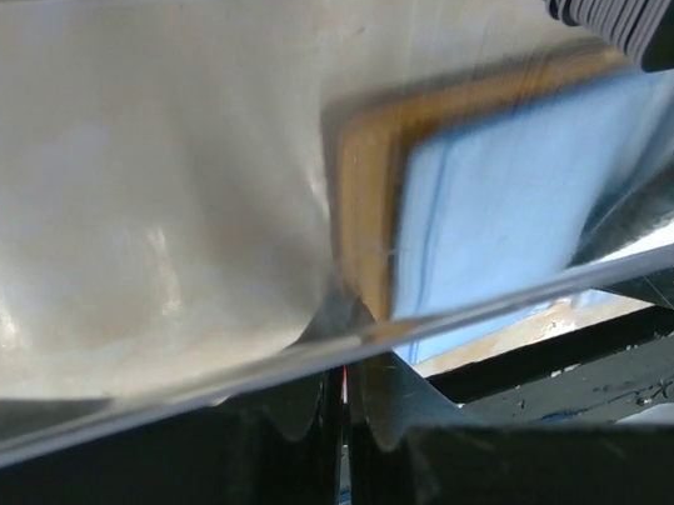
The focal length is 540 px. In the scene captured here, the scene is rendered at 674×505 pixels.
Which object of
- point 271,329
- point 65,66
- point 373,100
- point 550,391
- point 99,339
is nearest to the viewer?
point 65,66

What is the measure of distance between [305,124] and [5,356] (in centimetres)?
8.6

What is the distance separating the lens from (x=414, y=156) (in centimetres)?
11.9

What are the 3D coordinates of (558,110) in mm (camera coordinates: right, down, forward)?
(51, -33, 123)

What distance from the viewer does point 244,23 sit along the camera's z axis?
8.5cm

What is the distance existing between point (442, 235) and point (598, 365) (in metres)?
0.19

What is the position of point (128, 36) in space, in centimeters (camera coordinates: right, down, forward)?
(-3.1, -3.2, 8.1)

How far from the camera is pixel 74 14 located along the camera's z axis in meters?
0.08

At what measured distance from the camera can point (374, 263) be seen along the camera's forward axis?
14.2 centimetres

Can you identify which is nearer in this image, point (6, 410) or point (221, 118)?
point (221, 118)

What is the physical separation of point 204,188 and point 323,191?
26 mm

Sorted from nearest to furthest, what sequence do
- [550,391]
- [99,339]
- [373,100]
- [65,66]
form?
[65,66]
[373,100]
[99,339]
[550,391]

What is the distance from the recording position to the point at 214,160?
103mm

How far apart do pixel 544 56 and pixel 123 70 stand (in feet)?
0.27

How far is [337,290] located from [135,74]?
0.08 metres

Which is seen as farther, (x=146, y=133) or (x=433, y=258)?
(x=433, y=258)

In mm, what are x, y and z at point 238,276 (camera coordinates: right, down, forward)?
(-24, 6, 130)

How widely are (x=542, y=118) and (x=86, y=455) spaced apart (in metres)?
0.12

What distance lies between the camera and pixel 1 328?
11.6 centimetres

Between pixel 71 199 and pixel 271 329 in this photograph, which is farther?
pixel 271 329

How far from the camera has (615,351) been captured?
0.28 metres

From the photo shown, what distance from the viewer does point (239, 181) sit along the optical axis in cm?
10.9

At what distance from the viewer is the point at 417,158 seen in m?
0.12
